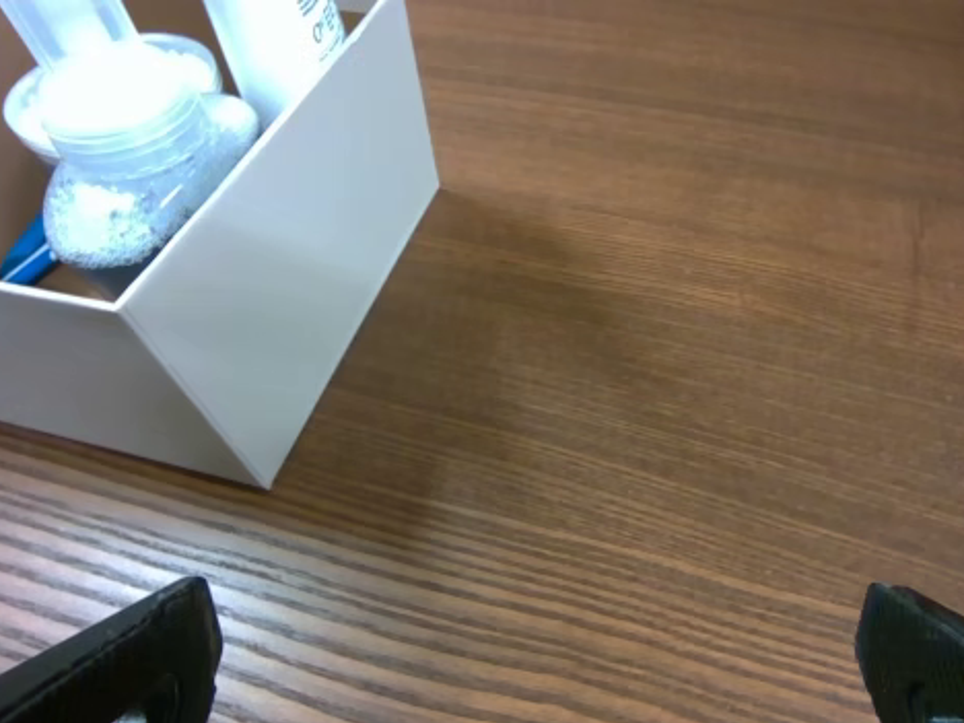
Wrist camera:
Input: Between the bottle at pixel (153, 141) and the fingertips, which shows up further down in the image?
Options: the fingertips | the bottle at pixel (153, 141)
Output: the fingertips
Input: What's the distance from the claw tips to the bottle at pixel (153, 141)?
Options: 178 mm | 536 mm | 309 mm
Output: 178 mm
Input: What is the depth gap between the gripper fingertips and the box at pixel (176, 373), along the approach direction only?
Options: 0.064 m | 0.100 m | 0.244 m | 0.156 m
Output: 0.100 m
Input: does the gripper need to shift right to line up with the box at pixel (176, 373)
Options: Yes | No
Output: No
